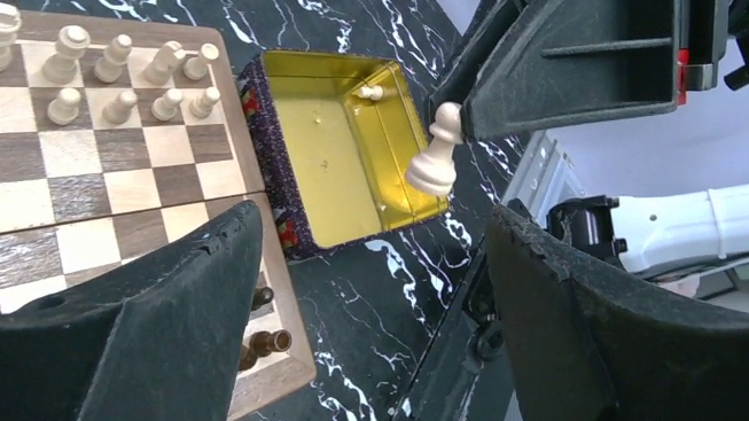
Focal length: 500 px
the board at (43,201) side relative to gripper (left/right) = left
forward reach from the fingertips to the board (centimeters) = 7.8
